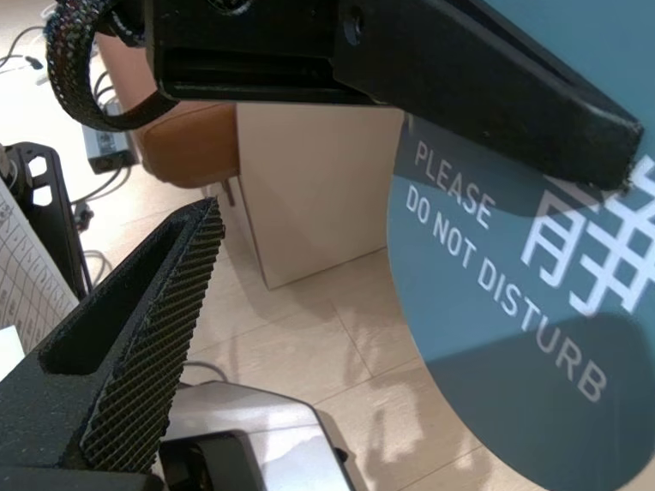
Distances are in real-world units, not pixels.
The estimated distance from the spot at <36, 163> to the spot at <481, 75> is 61.9 cm.
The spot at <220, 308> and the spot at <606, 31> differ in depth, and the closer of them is the spot at <606, 31>.
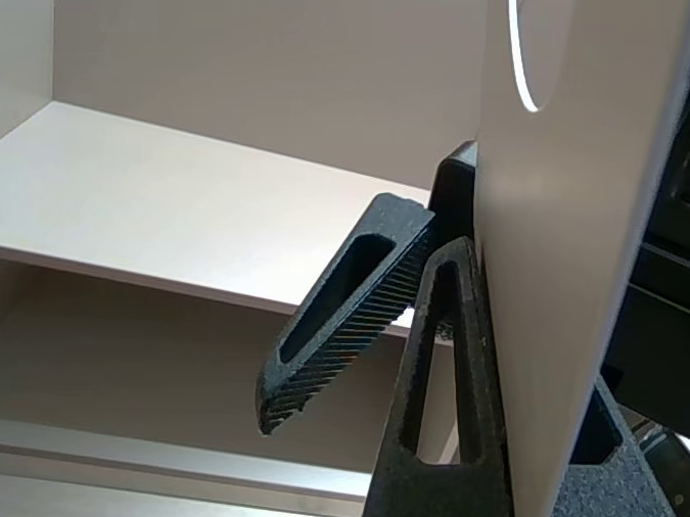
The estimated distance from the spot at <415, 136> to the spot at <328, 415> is 49.6 cm.
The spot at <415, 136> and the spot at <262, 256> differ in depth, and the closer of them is the spot at <262, 256>.
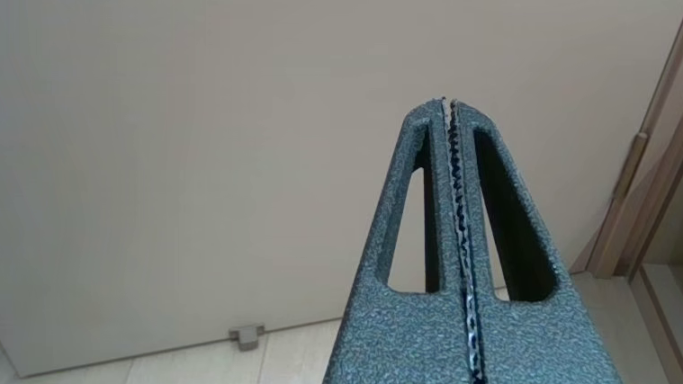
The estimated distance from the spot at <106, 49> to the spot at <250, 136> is 17.9 cm.
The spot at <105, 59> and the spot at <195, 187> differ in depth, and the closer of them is the spot at <105, 59>.
